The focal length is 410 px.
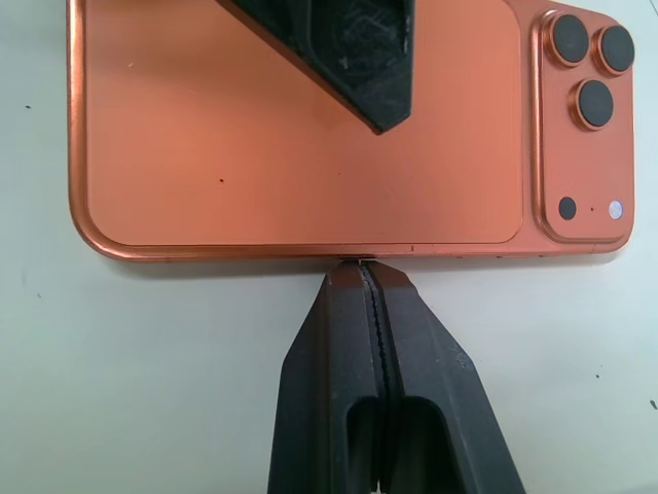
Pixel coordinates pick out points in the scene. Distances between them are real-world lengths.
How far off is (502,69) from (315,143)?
0.069 m

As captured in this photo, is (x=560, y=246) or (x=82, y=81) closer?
(x=82, y=81)

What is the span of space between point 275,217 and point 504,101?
0.268 ft

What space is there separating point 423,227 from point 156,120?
6.4cm

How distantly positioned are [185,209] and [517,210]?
0.284ft

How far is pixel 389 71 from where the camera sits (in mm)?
71

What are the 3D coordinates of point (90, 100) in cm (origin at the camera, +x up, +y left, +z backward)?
(2.9, 4.6, -7.9)

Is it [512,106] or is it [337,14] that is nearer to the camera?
[337,14]

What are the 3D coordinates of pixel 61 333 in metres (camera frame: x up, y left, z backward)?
(-0.019, 0.056, -0.085)

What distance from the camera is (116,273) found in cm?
9.0

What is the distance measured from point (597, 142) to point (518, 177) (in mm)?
35

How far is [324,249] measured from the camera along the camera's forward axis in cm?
9.0

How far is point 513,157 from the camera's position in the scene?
113 mm

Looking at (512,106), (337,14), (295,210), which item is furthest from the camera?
(512,106)

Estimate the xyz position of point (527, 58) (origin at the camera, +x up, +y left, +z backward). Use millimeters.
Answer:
(57, -62, -122)

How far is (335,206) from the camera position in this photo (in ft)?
0.299

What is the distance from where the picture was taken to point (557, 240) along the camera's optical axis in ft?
0.377

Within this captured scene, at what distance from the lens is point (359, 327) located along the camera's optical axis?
0.066 m

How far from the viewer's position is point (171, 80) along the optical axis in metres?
0.082

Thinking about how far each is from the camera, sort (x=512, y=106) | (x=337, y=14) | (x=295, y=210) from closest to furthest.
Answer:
(x=337, y=14), (x=295, y=210), (x=512, y=106)

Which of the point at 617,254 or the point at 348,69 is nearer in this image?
the point at 348,69

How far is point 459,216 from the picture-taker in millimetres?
104

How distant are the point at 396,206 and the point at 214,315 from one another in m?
0.050
